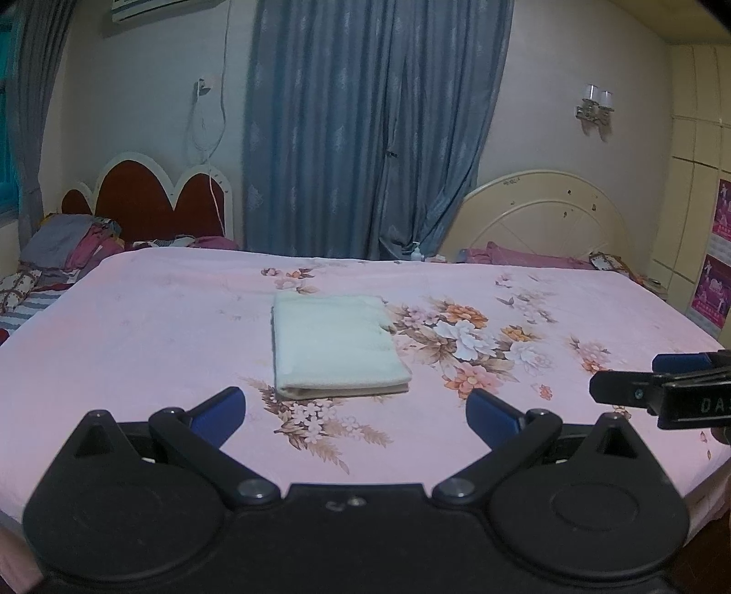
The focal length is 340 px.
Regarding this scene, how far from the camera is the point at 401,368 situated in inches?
18.37

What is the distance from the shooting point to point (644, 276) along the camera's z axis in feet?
6.82

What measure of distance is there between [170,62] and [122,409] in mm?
2072

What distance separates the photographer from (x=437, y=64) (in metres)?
1.50

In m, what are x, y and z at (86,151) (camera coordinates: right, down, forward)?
(-1.798, -1.038, 1.514)

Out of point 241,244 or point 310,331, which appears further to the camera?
point 241,244

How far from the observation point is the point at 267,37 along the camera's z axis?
1.36 metres

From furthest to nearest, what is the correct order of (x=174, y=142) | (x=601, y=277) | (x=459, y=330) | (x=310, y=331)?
1. (x=174, y=142)
2. (x=601, y=277)
3. (x=459, y=330)
4. (x=310, y=331)

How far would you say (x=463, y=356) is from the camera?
1.759 feet

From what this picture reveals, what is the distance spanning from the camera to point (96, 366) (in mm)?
399

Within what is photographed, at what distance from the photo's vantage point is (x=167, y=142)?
1.60 metres

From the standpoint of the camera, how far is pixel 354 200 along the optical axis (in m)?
1.80

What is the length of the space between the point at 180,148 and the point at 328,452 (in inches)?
77.32

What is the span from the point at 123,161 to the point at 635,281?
354.3cm

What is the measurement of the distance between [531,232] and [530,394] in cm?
184.5

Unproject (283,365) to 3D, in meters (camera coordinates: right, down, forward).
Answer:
(-0.102, 0.076, 0.447)

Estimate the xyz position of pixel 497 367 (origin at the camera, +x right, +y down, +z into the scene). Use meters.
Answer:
(0.223, 0.094, 0.513)

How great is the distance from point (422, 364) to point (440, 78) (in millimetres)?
1755

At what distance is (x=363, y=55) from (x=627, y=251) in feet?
7.72

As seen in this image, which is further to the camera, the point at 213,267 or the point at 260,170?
the point at 260,170

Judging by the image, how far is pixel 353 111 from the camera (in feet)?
5.24

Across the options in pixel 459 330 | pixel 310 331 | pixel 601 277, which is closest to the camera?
pixel 310 331

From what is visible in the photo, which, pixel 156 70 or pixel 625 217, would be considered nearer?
pixel 156 70
